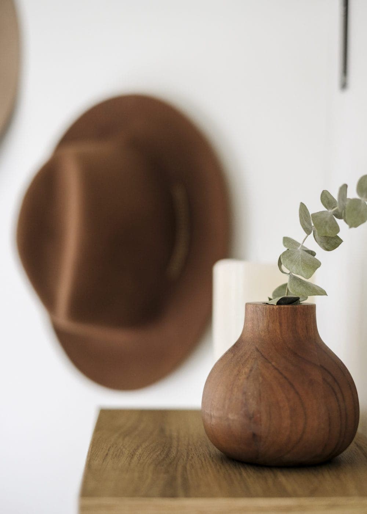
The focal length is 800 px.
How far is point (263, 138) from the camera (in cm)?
94.6
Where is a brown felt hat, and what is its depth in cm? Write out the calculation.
Position in the image: (126, 239)
Edges: (118, 387), (134, 95)
Span in the image = sqrt((134 - 118)**2 + (387 - 95)**2) = 292 px
Real span ~ 33.5 cm
Depth = focal length * real span / span in the image = 800 * 33.5 / 292 = 91.8 cm
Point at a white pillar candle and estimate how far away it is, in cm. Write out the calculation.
Position in the image: (236, 295)
Edges: (215, 356), (256, 263)
Span in the image = sqrt((256 - 215)**2 + (356 - 263)**2) = 102 px
Real span ~ 9.5 cm
Depth = focal length * real span / span in the image = 800 * 9.5 / 102 = 74.5 cm
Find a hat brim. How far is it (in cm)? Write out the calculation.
Position in the image: (200, 257)
Edges: (145, 385), (169, 105)
Span in the image = sqrt((169 - 145)**2 + (385 - 105)**2) = 281 px
Real span ~ 32.7 cm
Depth = focal length * real span / span in the image = 800 * 32.7 / 281 = 93.1 cm
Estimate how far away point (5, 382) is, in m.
0.982
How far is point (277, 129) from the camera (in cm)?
94.4
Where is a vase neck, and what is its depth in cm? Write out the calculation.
Position in the image: (281, 321)
Edges: (245, 319), (316, 323)
Span in the image = sqrt((316 - 245)**2 + (323 - 319)**2) = 71 px
Real span ~ 5.1 cm
Depth = focal length * real span / span in the image = 800 * 5.1 / 71 = 57.5 cm
